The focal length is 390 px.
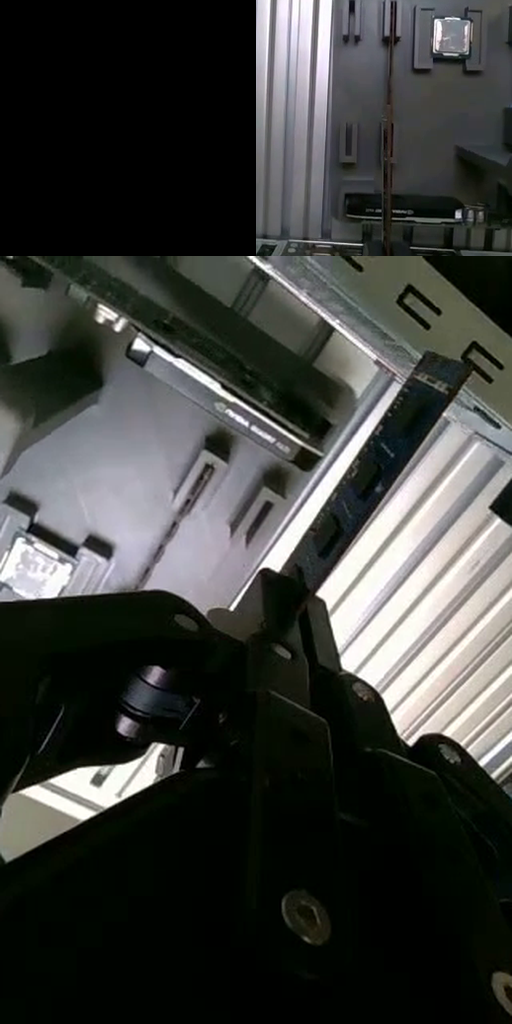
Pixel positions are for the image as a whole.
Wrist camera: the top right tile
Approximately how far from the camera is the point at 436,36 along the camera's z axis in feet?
1.145

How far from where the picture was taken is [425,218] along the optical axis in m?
0.295

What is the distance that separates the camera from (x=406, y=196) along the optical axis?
32.5cm

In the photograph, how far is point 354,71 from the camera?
354mm

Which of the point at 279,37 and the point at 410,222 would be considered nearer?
the point at 410,222

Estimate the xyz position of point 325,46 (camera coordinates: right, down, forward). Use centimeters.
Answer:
(-5.4, -7.4, 35.6)

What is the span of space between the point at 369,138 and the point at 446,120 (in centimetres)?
7.3

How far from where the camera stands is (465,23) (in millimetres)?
350

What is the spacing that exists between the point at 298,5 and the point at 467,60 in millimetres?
160

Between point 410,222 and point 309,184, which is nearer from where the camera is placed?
point 410,222

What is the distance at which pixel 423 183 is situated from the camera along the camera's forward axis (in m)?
0.365

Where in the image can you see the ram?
(389, 89)

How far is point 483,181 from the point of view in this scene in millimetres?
371

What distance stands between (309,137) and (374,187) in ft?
0.246

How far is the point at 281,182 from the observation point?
14.14 inches

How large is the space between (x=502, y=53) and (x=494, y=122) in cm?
6.3

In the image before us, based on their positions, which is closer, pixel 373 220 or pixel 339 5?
pixel 373 220

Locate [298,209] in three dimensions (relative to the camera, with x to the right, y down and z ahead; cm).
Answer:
(-8.0, 7.7, 36.2)
